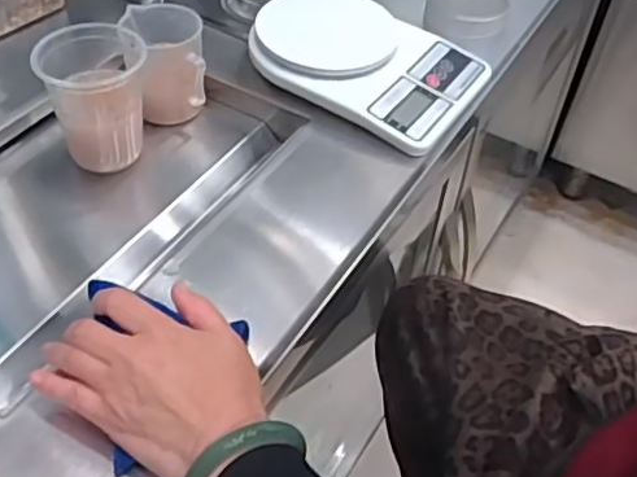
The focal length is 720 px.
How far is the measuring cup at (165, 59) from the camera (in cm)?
66.7
